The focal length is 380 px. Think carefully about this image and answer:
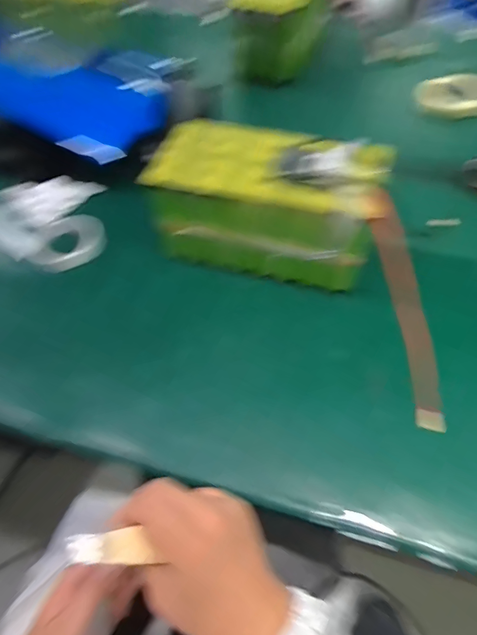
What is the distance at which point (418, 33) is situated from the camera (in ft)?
2.97

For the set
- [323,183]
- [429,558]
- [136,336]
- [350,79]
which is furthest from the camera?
[350,79]

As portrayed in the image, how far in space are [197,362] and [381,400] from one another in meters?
0.25

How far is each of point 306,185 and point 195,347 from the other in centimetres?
26.0

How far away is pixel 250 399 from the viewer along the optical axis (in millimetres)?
488

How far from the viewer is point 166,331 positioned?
21.59 inches

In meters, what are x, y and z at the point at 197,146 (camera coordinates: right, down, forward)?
(-0.053, -0.222, 0.490)

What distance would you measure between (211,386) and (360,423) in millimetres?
203

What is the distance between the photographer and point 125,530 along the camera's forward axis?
0.27 m

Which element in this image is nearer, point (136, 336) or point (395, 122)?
point (136, 336)

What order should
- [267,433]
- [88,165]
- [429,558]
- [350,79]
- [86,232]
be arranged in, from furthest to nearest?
1. [350,79]
2. [88,165]
3. [86,232]
4. [267,433]
5. [429,558]

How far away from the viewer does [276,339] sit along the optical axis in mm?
512

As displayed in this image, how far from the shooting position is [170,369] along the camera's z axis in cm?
52.3

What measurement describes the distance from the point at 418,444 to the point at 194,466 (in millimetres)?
283

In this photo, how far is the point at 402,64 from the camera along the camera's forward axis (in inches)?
34.05

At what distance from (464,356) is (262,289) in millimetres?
275

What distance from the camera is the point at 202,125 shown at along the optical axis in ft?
1.72

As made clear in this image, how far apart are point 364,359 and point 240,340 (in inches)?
6.58

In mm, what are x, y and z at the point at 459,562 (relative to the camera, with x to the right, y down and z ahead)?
(206, 229, 353)

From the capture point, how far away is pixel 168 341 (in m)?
0.54

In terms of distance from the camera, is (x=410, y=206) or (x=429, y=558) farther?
(x=410, y=206)

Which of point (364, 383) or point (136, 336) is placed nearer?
point (364, 383)

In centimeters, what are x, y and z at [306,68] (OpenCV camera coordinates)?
(14.9, -54.5, 82.6)
